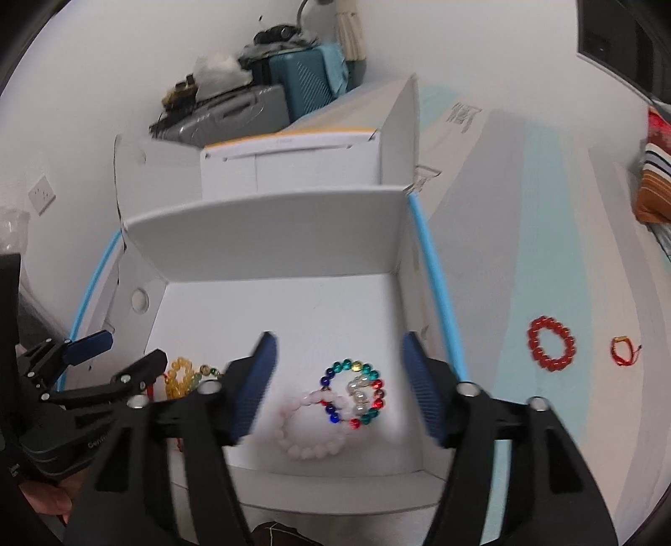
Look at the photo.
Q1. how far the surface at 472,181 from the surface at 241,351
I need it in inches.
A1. 20 in

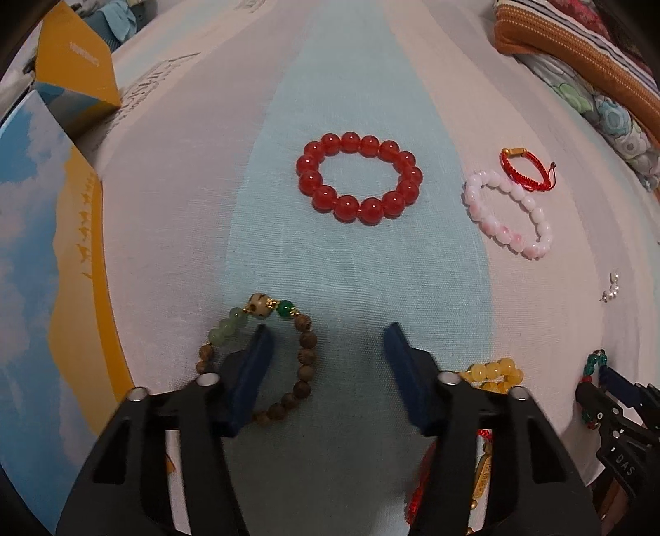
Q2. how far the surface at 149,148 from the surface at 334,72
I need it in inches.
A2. 8 in

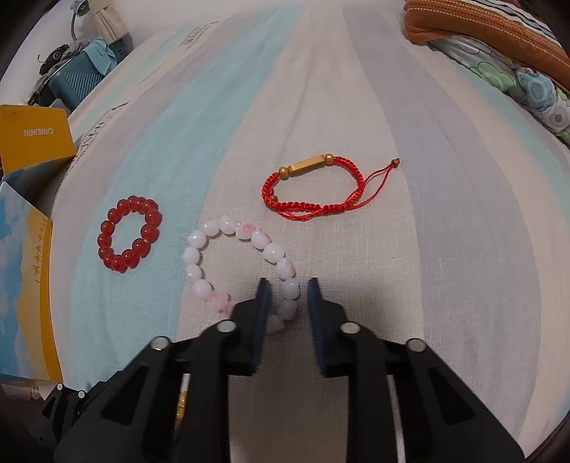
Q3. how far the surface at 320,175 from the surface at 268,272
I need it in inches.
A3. 3 in

